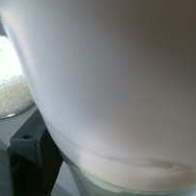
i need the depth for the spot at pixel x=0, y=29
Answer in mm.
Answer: approx. 122 mm
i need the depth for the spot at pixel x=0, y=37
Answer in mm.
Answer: approx. 123 mm
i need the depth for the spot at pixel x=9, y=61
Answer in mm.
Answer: approx. 135 mm
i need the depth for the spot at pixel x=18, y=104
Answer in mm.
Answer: approx. 157 mm
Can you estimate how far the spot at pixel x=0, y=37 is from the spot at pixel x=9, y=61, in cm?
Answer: approx. 1.6 cm
